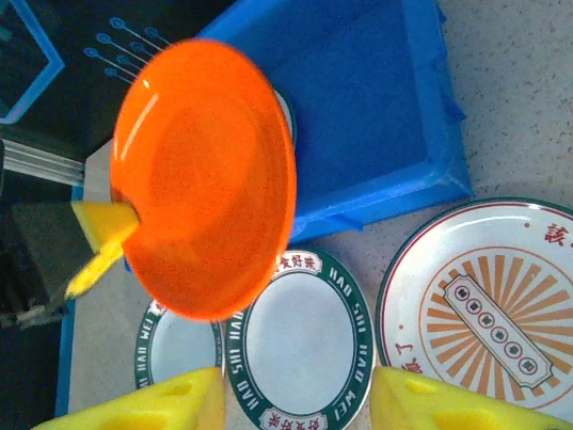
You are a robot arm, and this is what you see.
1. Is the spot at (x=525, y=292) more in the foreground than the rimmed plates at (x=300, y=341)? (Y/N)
Y
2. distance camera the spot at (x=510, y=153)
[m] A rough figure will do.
0.31
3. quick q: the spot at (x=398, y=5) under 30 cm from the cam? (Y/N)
N
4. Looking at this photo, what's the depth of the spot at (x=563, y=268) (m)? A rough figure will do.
0.27
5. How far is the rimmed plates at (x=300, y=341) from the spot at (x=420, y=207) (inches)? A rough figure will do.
7
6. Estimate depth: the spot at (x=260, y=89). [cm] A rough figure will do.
20
